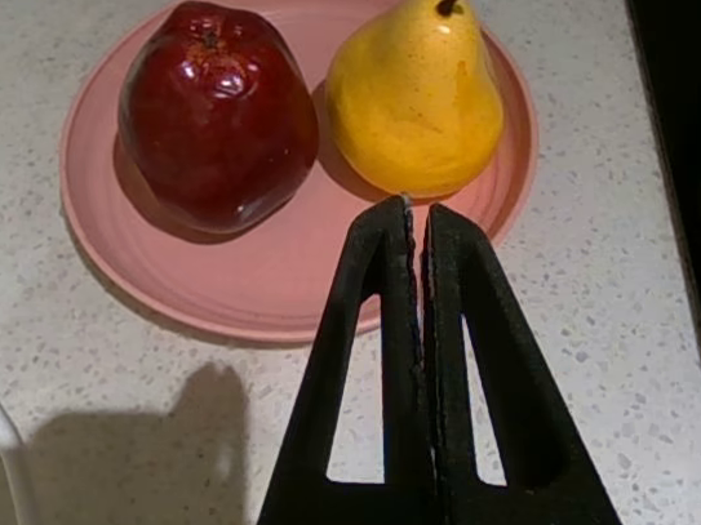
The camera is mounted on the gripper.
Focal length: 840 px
The range from the camera to the spot at (417, 18) is 0.289 meters.
The range from the camera to the spot at (373, 118) is 0.313 meters.
The range from the camera to the spot at (111, 79) is 0.376 meters.
The range from the camera to the spot at (35, 165) is 0.373 meters.
The range from the camera to the spot at (83, 186) is 0.345 meters.
The range from the camera to the spot at (258, 443) is 0.301 meters.
The distance of the spot at (57, 359) from the spot at (373, 118) is about 0.152 meters.
